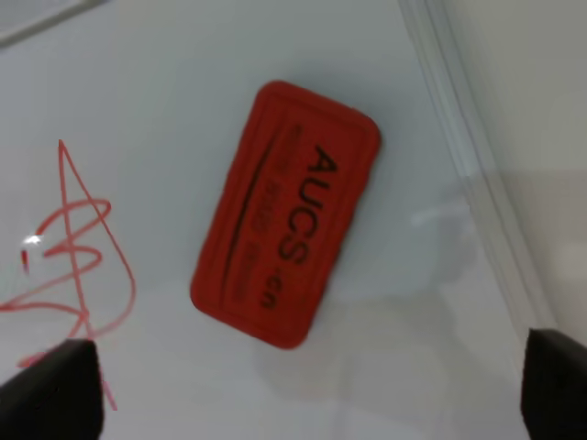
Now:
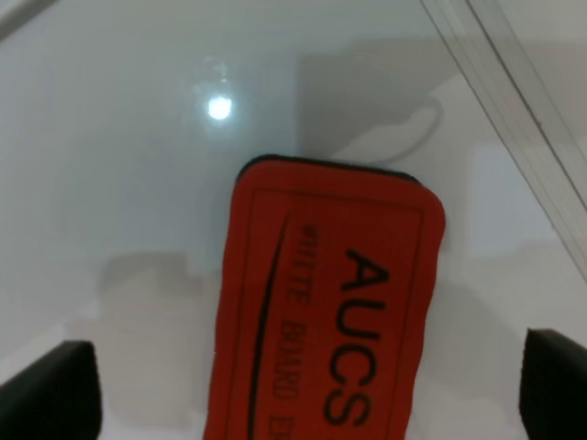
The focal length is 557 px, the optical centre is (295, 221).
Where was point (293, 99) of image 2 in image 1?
[307, 30]
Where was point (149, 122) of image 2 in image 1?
[218, 22]
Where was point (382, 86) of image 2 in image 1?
[364, 36]
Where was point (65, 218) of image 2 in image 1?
[151, 69]
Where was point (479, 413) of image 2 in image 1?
[372, 271]
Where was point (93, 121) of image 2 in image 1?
[185, 13]
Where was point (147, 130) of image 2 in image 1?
[214, 27]
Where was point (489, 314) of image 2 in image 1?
[395, 204]
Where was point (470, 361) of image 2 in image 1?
[375, 233]
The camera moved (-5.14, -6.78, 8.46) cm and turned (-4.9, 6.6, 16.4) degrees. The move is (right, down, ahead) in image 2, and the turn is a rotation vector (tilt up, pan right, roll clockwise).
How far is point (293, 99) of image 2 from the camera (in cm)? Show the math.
In image 1: (307, 30)
Lens distortion: small
Corrected for the turn = (307, 30) rotated by (4.9, -6.6, -16.4) degrees = (179, -13)
Disparity in x = 179 - 293 = -114 px
Pixels from centre = 179 - 295 = -116 px
Depth = (focal length * move right - pixels from centre * move ahead) / disparity = (557 * (-5.14) - (-116) * 8.46) / (-114) = (-2862.98 - (-981.36)) / (-114) = -1881.62 / (-114) = 16.5 cm
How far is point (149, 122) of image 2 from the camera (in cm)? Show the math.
In image 1: (218, 22)
Lens distortion: small
Corrected for the turn = (218, 22) rotated by (4.9, -6.6, -16.4) degrees = (84, 2)
Disparity in y = 2 - 122 = -120 px
Pixels from centre = 2 - 221 = -219 px
Depth = (focal length * move down - pixels from centre * move ahead) / disparity = (557 * (-6.78) - (-219) * 8.46) / (-120) = (-3776.46 - (-1852.74)) / (-120) = -1923.72 / (-120) = 16.0 cm
